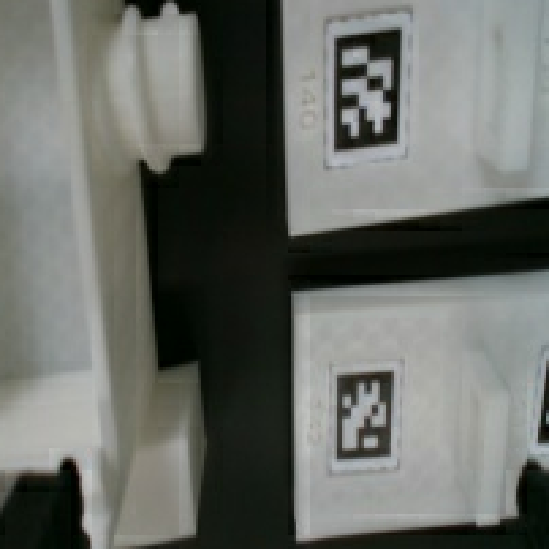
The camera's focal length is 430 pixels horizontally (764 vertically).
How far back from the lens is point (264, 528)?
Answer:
7.0in
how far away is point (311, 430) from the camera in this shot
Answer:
6.1in
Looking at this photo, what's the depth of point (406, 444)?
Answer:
6.2in
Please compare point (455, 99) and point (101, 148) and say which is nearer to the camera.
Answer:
point (101, 148)
